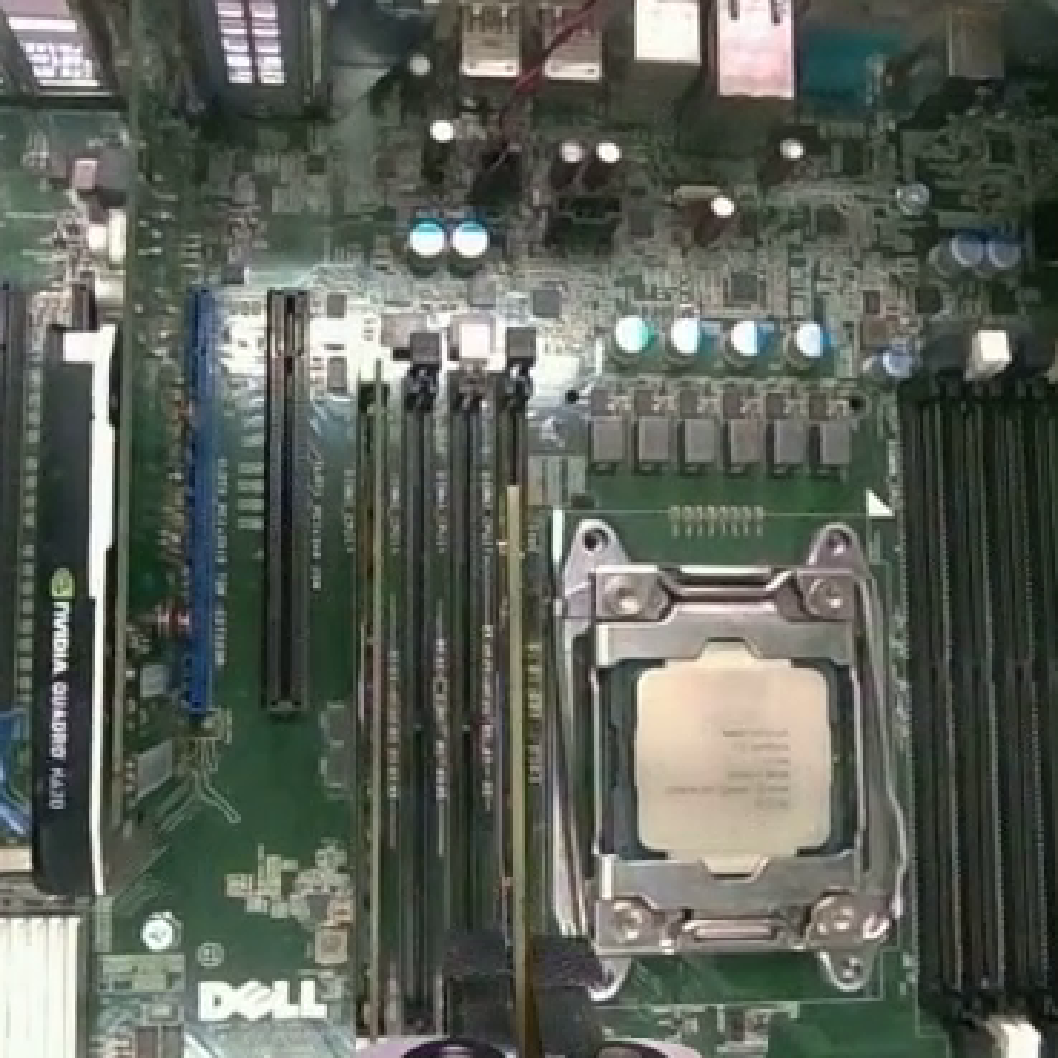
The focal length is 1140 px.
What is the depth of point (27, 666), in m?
0.233
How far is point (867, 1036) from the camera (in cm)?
24.7
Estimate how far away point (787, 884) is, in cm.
24.2
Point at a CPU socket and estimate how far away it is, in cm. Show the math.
Position in the image: (723, 798)
Opposite edges: (724, 950), (733, 566)
Apparent size = sqrt((733 - 724)^2 + (950 - 566)^2) = 384 px
True size: about 8.2 cm
Distance from the camera = focal length * true size / apparent size = 1140 * 8.2 / 384 = 24.3 cm
